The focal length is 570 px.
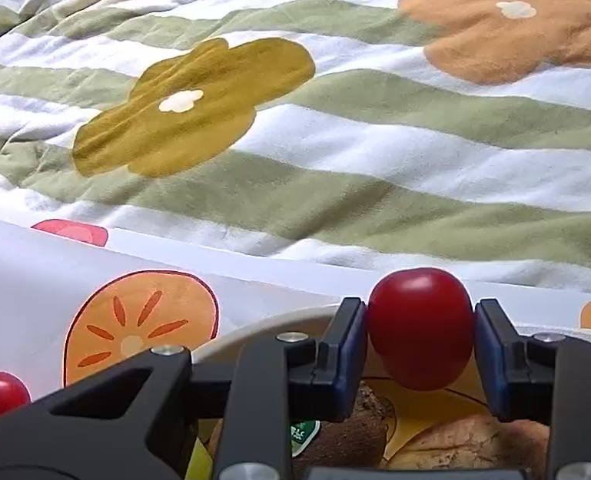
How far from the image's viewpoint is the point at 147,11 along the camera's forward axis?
83.7 centimetres

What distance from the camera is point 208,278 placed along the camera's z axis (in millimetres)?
273

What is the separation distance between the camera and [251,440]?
72mm

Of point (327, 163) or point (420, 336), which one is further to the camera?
point (327, 163)

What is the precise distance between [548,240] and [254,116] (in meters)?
0.32

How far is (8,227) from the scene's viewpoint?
0.34 m

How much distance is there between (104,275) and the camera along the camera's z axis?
0.950ft

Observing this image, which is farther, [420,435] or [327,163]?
[327,163]

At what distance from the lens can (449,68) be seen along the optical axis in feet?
1.89

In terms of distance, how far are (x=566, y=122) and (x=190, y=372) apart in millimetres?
509

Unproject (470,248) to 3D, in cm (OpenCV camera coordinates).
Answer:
(14.1, 0.8, 45.0)

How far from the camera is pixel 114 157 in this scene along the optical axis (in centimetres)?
62.6

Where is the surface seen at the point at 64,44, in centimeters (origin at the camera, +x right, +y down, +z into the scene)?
(-38.8, -29.9, 84.4)

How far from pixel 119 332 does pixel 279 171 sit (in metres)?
0.30

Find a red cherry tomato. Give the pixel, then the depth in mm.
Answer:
(420,327), 132 mm

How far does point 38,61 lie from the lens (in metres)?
0.84

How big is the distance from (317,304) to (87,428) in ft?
0.60

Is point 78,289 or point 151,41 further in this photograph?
point 151,41
